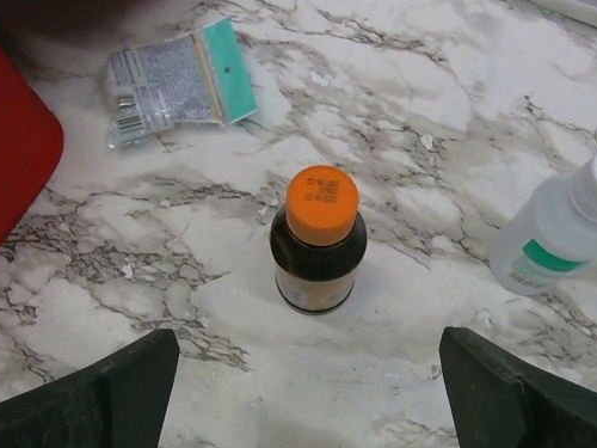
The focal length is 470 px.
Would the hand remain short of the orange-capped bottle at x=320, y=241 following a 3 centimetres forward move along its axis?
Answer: yes
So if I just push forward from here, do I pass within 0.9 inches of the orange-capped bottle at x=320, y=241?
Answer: yes
